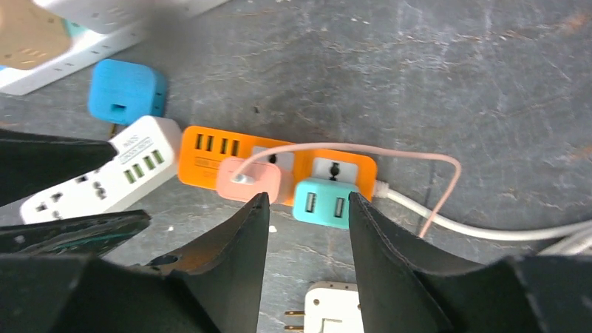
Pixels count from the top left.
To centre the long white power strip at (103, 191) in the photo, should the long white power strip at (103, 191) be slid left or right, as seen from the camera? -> right
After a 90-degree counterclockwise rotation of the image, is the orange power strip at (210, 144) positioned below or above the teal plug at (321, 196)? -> below
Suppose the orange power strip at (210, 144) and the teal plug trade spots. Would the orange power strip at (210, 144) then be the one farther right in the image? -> yes
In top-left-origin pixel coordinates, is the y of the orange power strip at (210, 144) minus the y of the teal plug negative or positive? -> negative
